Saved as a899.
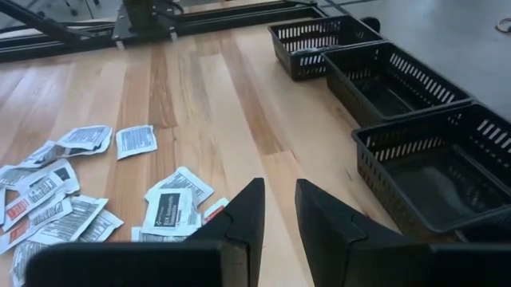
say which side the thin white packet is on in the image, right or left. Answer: Left
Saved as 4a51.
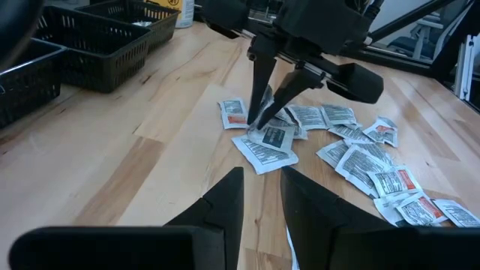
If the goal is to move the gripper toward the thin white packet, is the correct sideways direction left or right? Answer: Right
